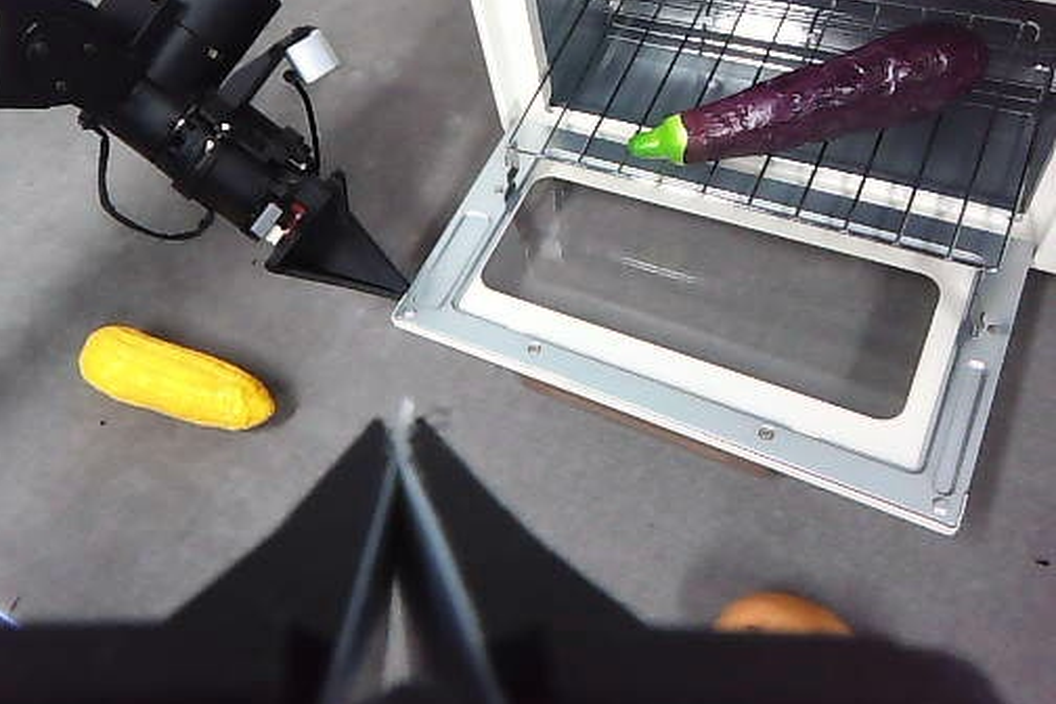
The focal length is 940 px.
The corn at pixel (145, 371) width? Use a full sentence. The breadth of the corn at pixel (145, 371) is about 0.039 m.
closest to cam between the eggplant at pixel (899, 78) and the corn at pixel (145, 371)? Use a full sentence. Of the two, the eggplant at pixel (899, 78) and the corn at pixel (145, 371), the one nearest the camera is the eggplant.
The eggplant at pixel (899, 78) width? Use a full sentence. To grasp the eggplant at pixel (899, 78), the gripper must open about 0.037 m.
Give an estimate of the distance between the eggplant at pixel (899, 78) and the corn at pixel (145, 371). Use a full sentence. The estimated distance from the corn at pixel (145, 371) to the eggplant at pixel (899, 78) is 0.431 m.
